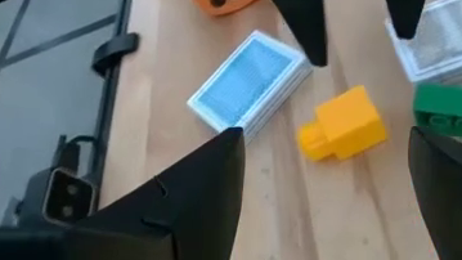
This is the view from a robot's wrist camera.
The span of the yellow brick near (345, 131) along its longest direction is 56 mm.
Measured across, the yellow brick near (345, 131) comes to 40 mm.
